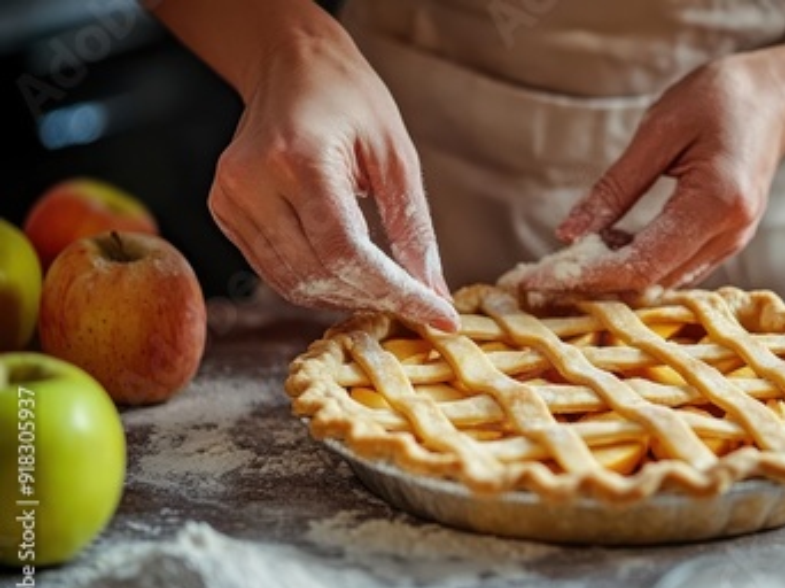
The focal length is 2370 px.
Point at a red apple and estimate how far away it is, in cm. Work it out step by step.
Position in the image: (125, 315)
Edge pixels: (65, 251), (187, 382)
Span in pixels = sqrt((187 - 65)^2 + (382 - 251)^2) = 179 px
Physical span: about 8.0 cm
Depth = focal length * physical span / span in pixels = 2370 * 8.0 / 179 = 105.9 cm
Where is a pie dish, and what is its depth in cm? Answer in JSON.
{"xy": [613, 396], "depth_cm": 95.2}
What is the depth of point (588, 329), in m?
1.048
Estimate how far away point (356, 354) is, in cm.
100.0
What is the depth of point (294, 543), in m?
0.899
